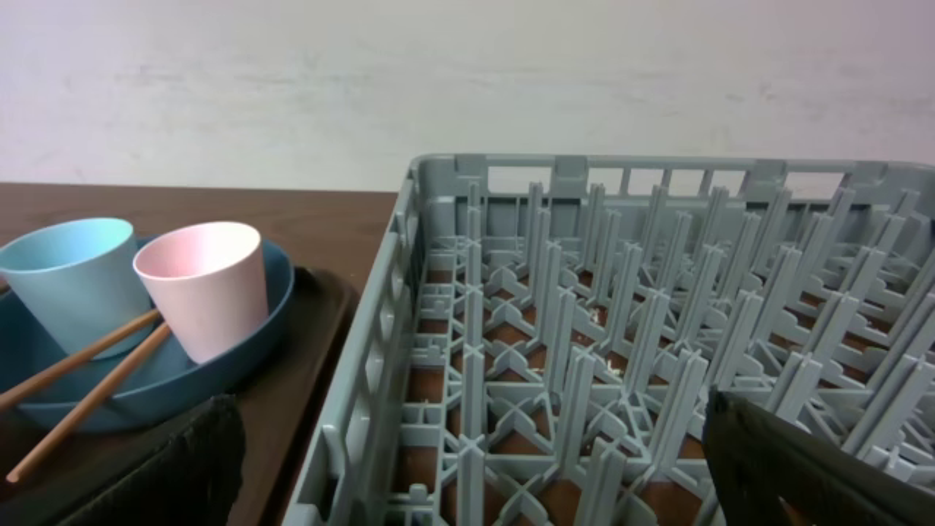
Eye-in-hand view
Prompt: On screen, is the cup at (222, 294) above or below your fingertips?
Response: above

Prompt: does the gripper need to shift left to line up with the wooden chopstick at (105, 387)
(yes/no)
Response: yes

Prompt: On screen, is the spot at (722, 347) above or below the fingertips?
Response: above

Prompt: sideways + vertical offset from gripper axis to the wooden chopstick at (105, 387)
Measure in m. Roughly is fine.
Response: 0.19 left, 0.10 down

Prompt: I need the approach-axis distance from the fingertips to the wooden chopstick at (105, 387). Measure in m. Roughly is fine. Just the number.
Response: 0.13

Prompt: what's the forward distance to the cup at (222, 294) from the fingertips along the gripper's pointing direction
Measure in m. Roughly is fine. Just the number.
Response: 0.19

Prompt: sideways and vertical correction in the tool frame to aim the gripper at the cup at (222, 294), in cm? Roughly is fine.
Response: 15 left, 7 down

